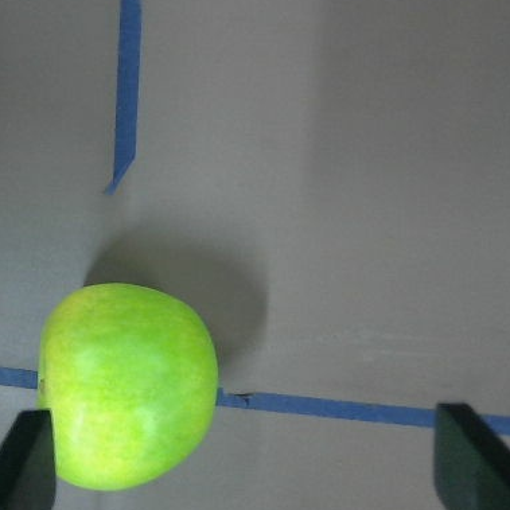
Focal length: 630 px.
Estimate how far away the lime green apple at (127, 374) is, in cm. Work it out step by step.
Real size ~ 7.7 cm
Endpoints: (127, 284), (127, 487)
Apparent size = 487 - 284 = 203 px
Depth = focal length * real size / apparent size = 630 * 7.7 / 203 = 23.9 cm
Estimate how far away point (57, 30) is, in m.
0.251
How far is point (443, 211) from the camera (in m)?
0.252
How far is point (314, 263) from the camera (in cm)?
26.2
